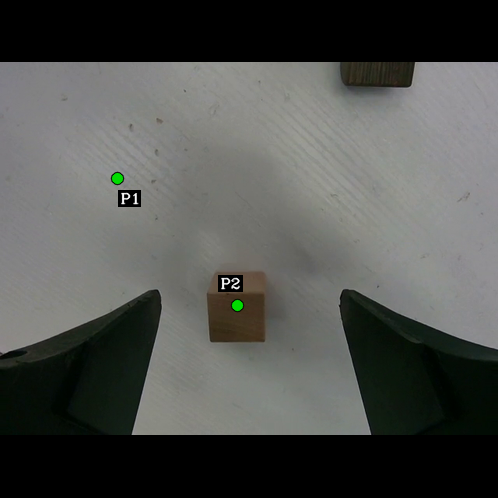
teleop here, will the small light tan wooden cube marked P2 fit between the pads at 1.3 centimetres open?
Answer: No
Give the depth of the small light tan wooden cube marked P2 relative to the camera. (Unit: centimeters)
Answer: Around 15.1 centimetres
